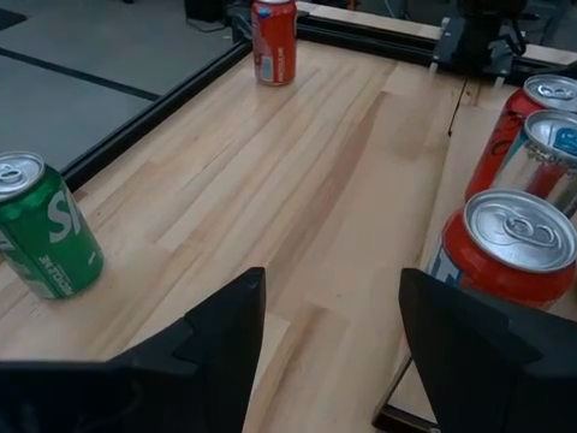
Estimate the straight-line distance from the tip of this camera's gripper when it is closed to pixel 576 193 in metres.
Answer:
0.199

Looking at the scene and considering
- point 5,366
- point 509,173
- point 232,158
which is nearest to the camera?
point 5,366

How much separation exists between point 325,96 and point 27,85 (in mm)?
2328

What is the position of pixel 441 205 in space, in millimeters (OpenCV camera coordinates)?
(149, -11, 374)

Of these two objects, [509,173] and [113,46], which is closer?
[509,173]

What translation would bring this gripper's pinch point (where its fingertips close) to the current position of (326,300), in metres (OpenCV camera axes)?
(0.021, 0.056, 0.242)

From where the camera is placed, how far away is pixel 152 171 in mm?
474

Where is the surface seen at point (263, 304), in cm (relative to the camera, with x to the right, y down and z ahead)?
(-0.6, 2.3, 10.1)

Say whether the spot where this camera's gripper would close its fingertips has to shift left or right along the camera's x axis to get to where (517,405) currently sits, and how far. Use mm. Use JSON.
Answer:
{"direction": "right", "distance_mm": 22}

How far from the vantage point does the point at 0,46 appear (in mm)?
2585

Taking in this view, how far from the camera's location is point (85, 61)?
2.448 metres

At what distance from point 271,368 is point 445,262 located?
0.174 meters

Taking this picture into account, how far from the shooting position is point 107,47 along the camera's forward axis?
8.470ft

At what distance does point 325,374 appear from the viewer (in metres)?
0.306

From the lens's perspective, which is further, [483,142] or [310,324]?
[483,142]

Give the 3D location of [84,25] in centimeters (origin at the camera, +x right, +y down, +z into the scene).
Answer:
(-145.7, -136.4, 282.2)

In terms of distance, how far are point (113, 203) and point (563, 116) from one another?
41.9 centimetres

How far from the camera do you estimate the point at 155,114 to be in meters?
0.538

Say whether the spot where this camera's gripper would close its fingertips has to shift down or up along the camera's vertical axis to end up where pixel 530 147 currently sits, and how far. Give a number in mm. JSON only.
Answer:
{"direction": "up", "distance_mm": 61}

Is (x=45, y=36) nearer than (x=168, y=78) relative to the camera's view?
No

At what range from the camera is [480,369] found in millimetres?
67

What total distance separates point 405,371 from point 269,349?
10.9cm

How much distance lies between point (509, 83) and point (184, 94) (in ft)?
1.704

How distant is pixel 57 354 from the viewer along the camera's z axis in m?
0.318

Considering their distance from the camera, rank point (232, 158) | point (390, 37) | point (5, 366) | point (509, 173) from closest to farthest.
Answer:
point (5, 366) < point (509, 173) < point (232, 158) < point (390, 37)

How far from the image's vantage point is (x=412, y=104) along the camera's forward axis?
22.99 inches

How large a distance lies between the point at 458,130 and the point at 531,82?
6.91 inches
